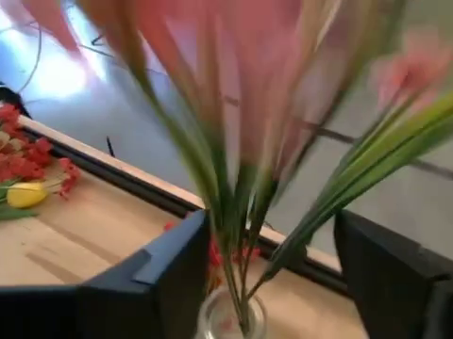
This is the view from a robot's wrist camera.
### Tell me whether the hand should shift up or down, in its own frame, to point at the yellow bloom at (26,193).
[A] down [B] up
A

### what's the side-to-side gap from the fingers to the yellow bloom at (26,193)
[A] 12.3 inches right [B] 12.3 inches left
B

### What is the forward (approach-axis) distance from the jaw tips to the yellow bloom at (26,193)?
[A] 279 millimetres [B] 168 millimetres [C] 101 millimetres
A

